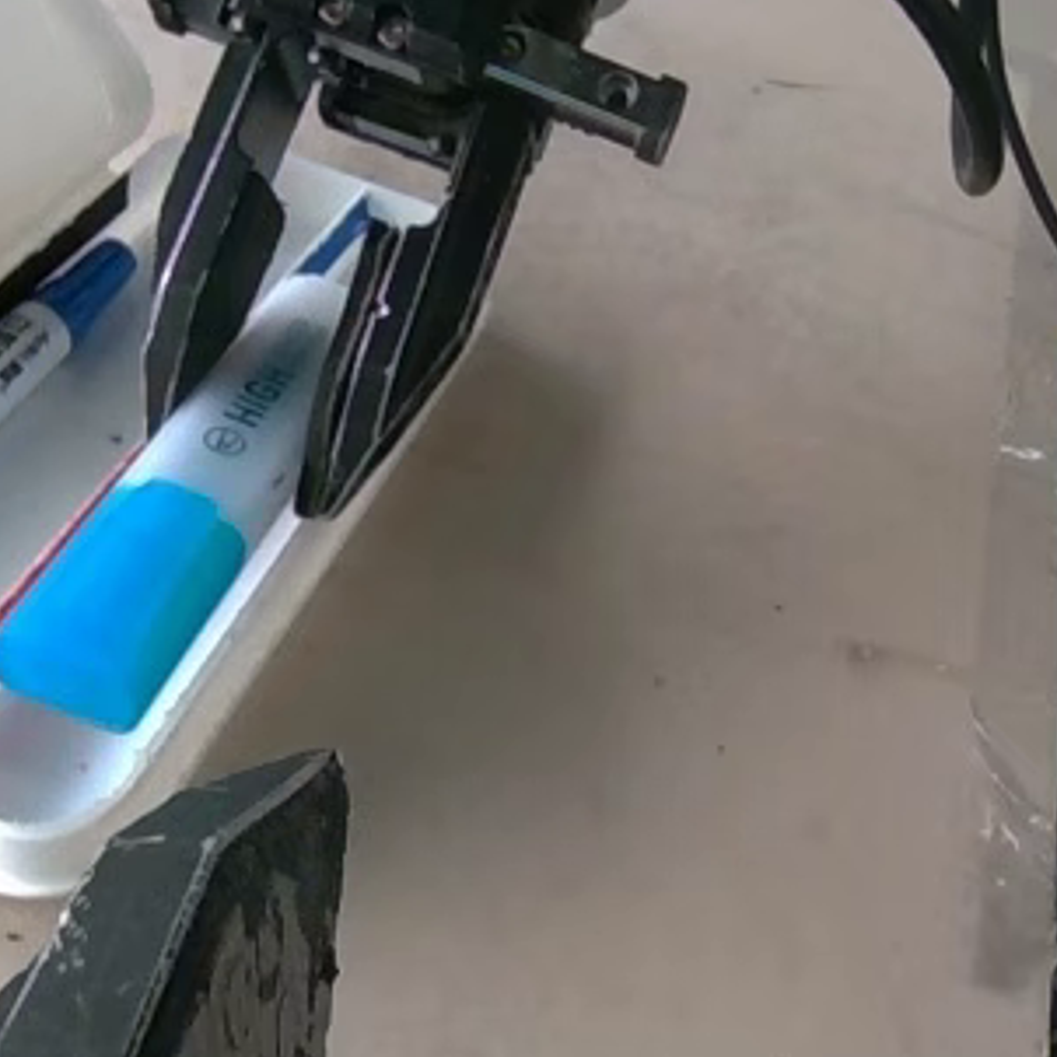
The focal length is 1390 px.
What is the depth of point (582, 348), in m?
0.34
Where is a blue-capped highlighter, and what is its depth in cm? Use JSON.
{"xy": [113, 614], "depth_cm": 20.7}
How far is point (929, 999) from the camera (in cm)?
24.5
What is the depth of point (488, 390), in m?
0.32
